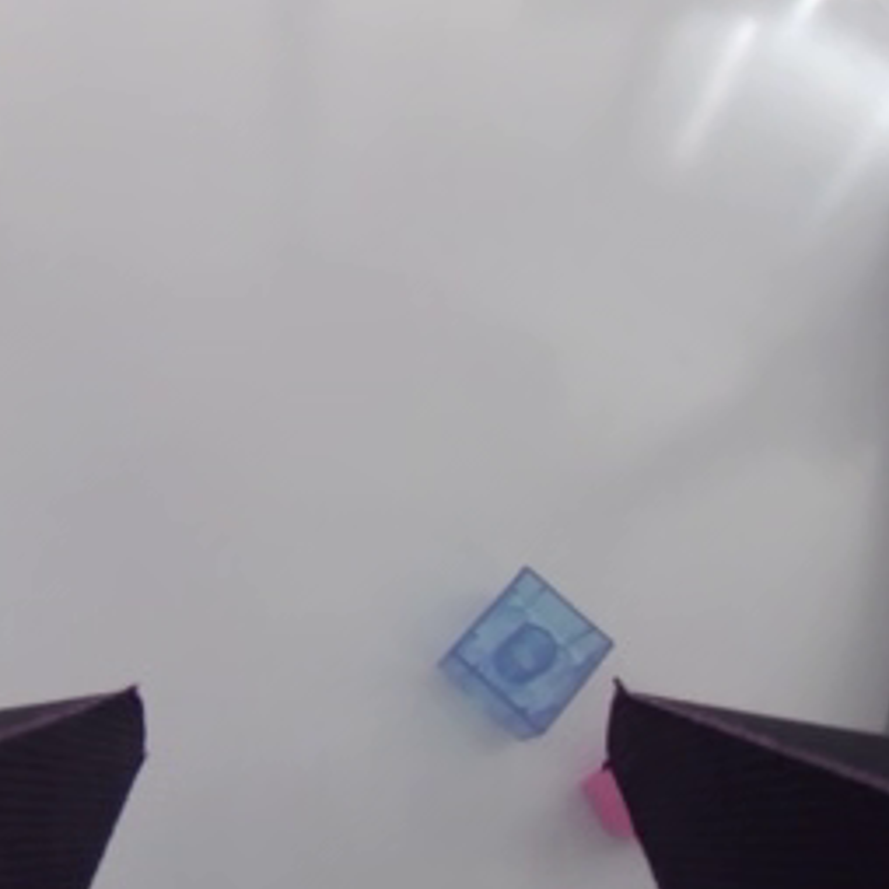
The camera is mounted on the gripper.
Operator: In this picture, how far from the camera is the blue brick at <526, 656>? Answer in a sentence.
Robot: From where the picture was taken, the blue brick at <526, 656> is about 195 mm away.
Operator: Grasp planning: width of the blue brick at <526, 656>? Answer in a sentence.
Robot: The blue brick at <526, 656> measures 31 mm across.
